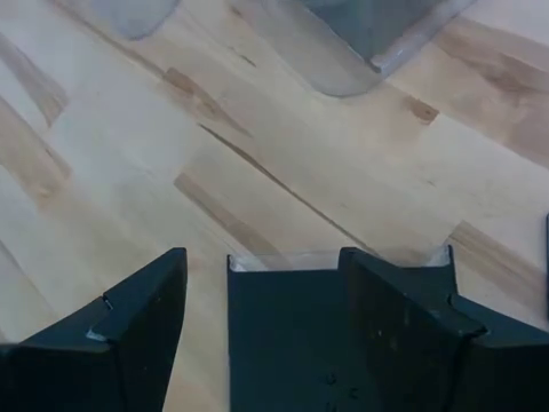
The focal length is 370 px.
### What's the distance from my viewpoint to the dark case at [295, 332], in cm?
20.9 cm

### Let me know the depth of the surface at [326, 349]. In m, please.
0.202 m

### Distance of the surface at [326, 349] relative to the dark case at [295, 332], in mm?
19 mm

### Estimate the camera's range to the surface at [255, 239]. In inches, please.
9.2 in

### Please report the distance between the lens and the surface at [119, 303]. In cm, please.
6.7 cm

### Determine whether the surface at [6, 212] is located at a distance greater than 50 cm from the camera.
No

